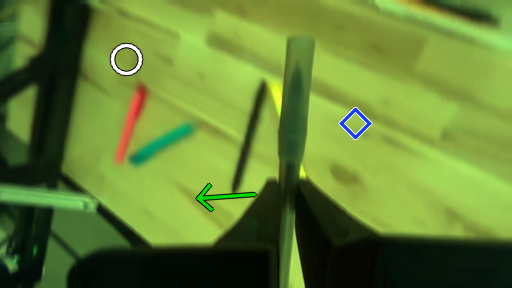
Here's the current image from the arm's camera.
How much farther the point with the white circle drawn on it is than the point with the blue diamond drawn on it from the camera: four inches.
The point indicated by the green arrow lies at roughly fourteen inches from the camera.
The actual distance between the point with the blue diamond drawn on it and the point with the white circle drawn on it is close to thirteen inches.
